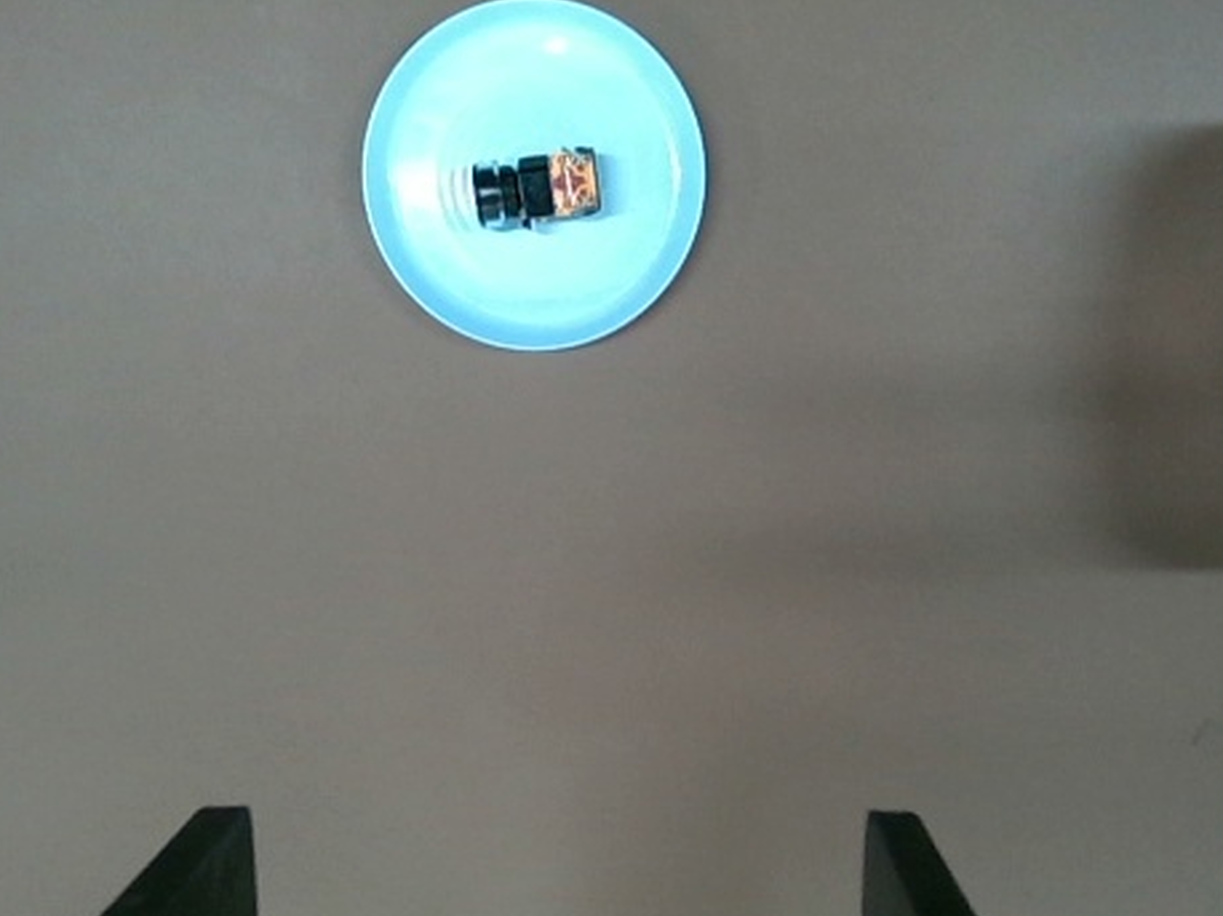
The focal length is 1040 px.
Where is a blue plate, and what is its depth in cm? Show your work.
Location: (514, 78)
Edges: (364, 173), (703, 173)
Size in pixels = 703 − 364 = 339 px
Physical size ≈ 18.5 cm
Depth = focal length × physical size / size in pixels = 1040 × 18.5 / 339 = 56.8 cm
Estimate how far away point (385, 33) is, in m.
0.564
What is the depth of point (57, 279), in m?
0.591
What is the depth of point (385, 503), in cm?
61.7
